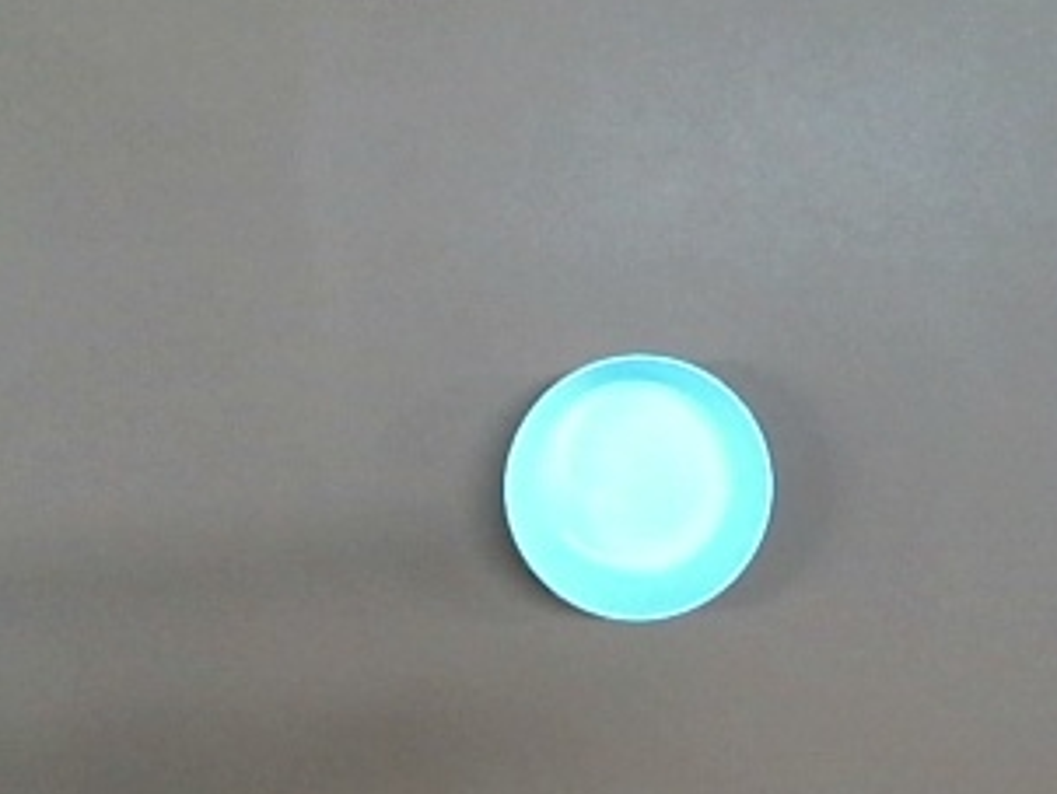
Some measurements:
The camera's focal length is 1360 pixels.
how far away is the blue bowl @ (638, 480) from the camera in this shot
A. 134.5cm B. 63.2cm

B. 63.2cm

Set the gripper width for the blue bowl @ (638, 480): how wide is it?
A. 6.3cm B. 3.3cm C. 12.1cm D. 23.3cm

C. 12.1cm

